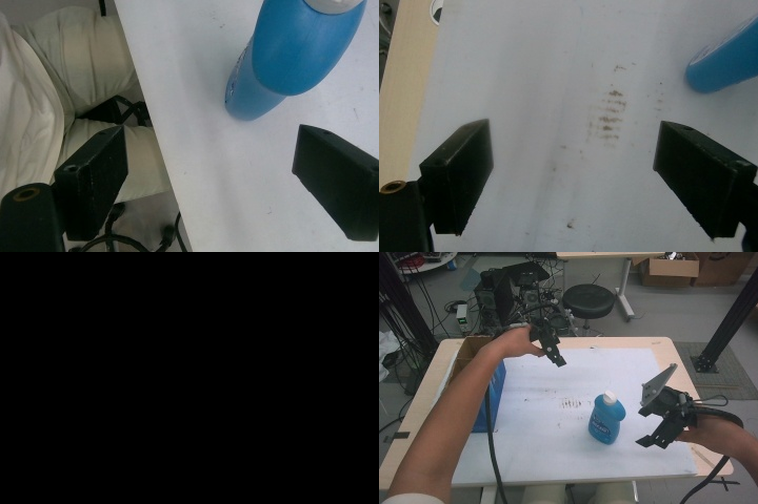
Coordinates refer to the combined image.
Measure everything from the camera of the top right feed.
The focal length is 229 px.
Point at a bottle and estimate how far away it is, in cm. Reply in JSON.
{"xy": [733, 56], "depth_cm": 18.9}
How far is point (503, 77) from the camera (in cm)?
31.2
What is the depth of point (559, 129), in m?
0.298
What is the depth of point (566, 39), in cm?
30.1
